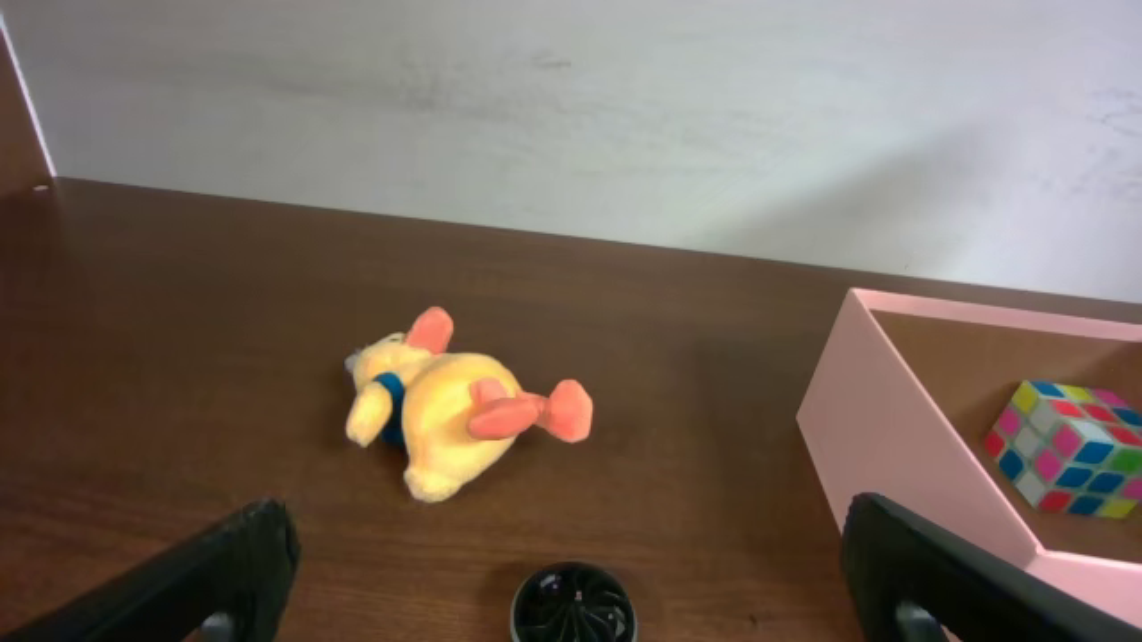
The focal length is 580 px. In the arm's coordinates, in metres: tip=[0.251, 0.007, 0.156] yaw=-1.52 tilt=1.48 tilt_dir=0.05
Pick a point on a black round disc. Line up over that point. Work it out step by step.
Black round disc: pixel (573, 607)
Going straight down, the gripper lands: below the picture
Error right in the picture ≈ 0.019 m
Error up in the picture ≈ 0.080 m
Picture right, in the arm's axes = (cos(yaw), sin(yaw)) = (cos(-1.52), sin(-1.52)) = (0.051, -0.999)
Picture up, in the arm's axes = (-sin(yaw), cos(yaw)) = (0.999, 0.051)
Move = error right * picture right + error up * picture up = 0.019 * (0.051, -0.999) + 0.080 * (0.999, 0.051) = (0.081, -0.015) m
Target = tip + move = (0.251, 0.007) + (0.081, -0.015) = (0.332, -0.008) m
Length of the move = sqrt(0.081^2 + (-0.015)^2) = 0.082 m
Lined up to begin with (within 0.02 m)? 0.082 >= 0.02, so no
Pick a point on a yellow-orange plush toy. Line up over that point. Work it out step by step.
Yellow-orange plush toy: pixel (446, 403)
Going straight down, the gripper lands: below the picture
Error right in the picture ≈ -0.050 m
Error up in the picture ≈ 0.167 m
Picture right, in the arm's axes = (cos(yaw), sin(yaw)) = (cos(-1.52), sin(-1.52)) = (0.051, -0.999)
Picture up, in the arm's axes = (-sin(yaw), cos(yaw)) = (0.999, 0.051)
Move = error right * picture right + error up * picture up = -0.050 * (0.051, -0.999) + 0.167 * (0.999, 0.051) = (0.164, 0.058) m
Target = tip + move = (0.251, 0.007) + (0.164, 0.058) = (0.415, 0.065) m
Length of the move = sqrt(0.164^2 + 0.058^2) = 0.174 m
Lined up to begin with (within 0.02 m)? 0.174 >= 0.02, so no
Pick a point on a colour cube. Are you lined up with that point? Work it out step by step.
Colour cube: pixel (1064, 437)
Going straight down, the gripper lands: below the picture
Error right in the picture ≈ 0.299 m
Error up in the picture ≈ 0.185 m
Picture right, in the arm's axes = (cos(yaw), sin(yaw)) = (cos(-1.52), sin(-1.52)) = (0.051, -0.999)
Picture up, in the arm's axes = (-sin(yaw), cos(yaw)) = (0.999, 0.051)
Move = error right * picture right + error up * picture up = 0.299 * (0.051, -0.999) + 0.185 * (0.999, 0.051) = (0.200, -0.289) m
Target = tip + move = (0.251, 0.007) + (0.200, -0.289) = (0.451, -0.282) m
Length of the move = sqrt(0.200^2 + (-0.289)^2) = 0.351 m
Lined up (within 0.02 m)? 0.351 >= 0.02, so no
